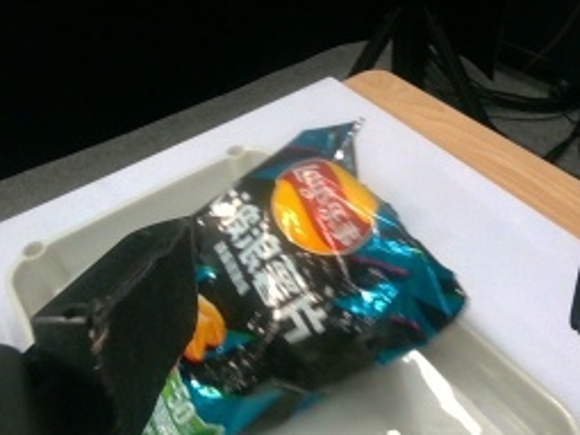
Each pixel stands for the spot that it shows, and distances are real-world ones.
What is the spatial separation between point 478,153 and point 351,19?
1290 mm

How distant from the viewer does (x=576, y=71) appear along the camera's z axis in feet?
4.371

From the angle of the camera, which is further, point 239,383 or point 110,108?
point 110,108

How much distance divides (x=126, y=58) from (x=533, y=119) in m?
1.152

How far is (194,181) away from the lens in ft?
1.319

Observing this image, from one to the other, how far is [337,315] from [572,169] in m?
1.280

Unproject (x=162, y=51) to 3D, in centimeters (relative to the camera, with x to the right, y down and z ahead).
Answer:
(-32.3, -42.7, 131.1)

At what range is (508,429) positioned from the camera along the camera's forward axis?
10.29 inches

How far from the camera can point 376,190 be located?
0.417 m

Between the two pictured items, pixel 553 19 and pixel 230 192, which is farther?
pixel 553 19

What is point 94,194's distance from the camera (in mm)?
444

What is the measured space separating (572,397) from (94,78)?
4.102ft

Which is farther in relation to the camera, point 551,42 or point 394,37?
point 394,37

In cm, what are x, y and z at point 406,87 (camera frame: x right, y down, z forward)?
(13.2, -14.7, 55.2)

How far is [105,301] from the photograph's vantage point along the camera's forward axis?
68 mm

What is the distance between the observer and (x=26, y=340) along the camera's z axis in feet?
1.135

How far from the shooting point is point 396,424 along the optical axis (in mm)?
276

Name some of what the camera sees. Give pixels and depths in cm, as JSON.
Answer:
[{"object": "tray", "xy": [503, 406], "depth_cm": 26.5}, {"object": "bag", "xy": [310, 260], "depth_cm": 25.0}]
